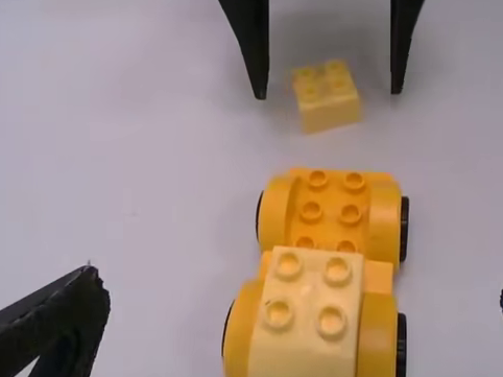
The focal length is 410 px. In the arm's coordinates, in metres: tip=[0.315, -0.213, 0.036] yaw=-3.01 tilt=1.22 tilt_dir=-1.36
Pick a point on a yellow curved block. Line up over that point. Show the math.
Yellow curved block: pixel (342, 211)
Spot straight below the gripper: (327, 339)
Gap right in the picture ≈ 0.006 m
Gap up in the picture ≈ 0.054 m
Picture right, in the arm's axes = (cos(yaw), sin(yaw)) = (cos(-3.01), sin(-3.01)) = (-0.991, -0.131)
Picture up, in the arm's axes = (-sin(yaw), cos(yaw)) = (0.131, -0.991)
Move = gap right * picture right + gap up * picture up = 0.006 * (-0.991, -0.131) + 0.054 * (0.131, -0.991) = (0.001, -0.054) m
New position = tip + move = (0.315, -0.213) + (0.001, -0.054) = (0.316, -0.267) m
Length of the move = sqrt(0.001^2 + (-0.054)^2) = 0.054 m
Lined up already (within 0.02 m)? 0.054 >= 0.02, so no
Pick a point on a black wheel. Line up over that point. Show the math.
Black wheel: pixel (402, 362)
Spot straight below the gripper: (327, 339)
Gap right in the picture ≈ 0.021 m
Gap up in the picture ≈ -0.003 m
Picture right, in the arm's axes = (cos(yaw), sin(yaw)) = (cos(-3.01), sin(-3.01)) = (-0.991, -0.131)
Picture up, in the arm's axes = (-sin(yaw), cos(yaw)) = (0.131, -0.991)
Move = gap right * picture right + gap up * picture up = 0.021 * (-0.991, -0.131) + (-0.003) * (0.131, -0.991) = (-0.021, 0.000) m
New position = tip + move = (0.315, -0.213) + (-0.021, 0.000) = (0.294, -0.213) m
Length of the move = sqrt((-0.021)^2 + 0.000^2) = 0.021 m
Lined up already (within 0.02 m)? 0.021 >= 0.02, so no
